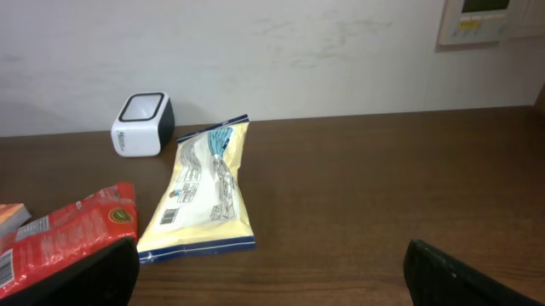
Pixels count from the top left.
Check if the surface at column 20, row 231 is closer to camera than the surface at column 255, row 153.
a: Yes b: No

a

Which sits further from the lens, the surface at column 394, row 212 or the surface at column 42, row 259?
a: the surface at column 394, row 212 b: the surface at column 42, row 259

a

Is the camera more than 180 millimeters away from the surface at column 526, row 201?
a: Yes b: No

a

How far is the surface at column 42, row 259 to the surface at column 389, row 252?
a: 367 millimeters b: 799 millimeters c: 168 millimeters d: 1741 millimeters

a

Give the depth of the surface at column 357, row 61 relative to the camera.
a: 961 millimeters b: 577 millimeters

b

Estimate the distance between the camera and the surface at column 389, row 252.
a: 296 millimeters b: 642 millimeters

a

